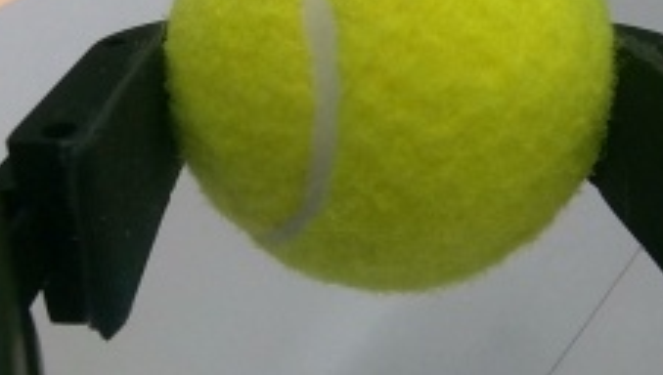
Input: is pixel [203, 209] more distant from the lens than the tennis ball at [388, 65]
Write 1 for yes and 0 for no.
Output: 1
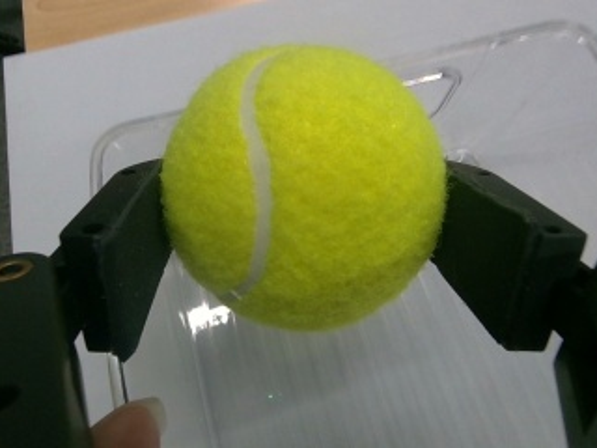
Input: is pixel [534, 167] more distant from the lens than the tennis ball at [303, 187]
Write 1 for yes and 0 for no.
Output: 1
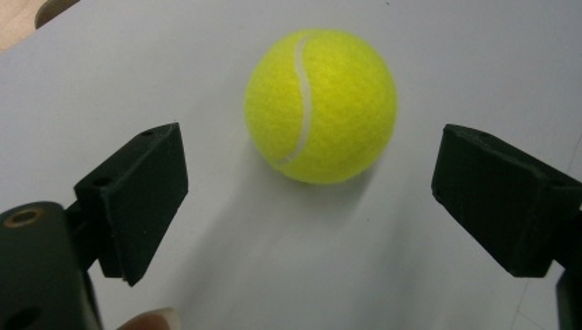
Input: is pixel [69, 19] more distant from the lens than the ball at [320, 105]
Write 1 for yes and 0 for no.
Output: 1
